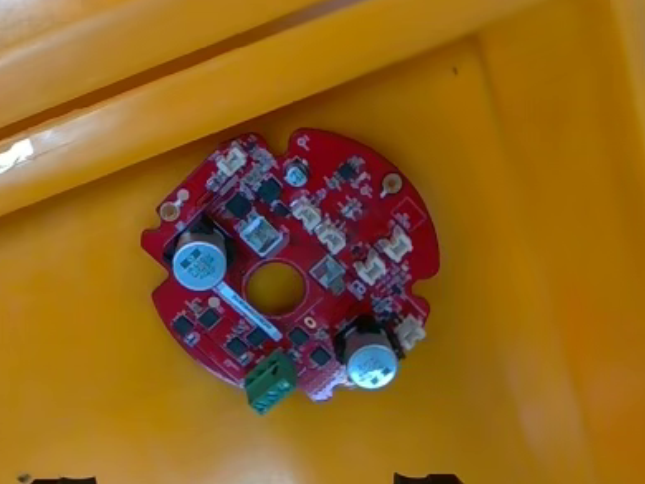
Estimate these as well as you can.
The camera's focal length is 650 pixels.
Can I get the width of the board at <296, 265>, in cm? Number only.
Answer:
9.2
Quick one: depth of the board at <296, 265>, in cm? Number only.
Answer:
20.7
